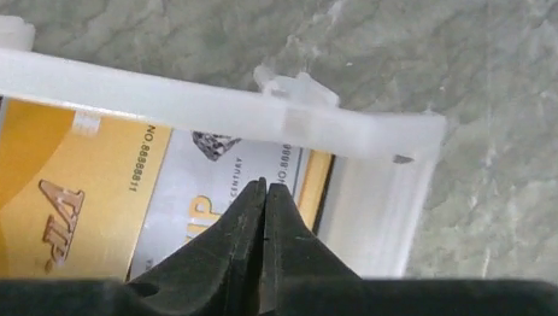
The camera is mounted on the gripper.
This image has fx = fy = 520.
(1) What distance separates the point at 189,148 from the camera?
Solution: 18.5 cm.
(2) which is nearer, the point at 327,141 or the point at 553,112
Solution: The point at 327,141.
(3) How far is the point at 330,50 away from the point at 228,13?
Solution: 4.0 cm.
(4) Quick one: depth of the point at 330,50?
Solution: 19.3 cm.
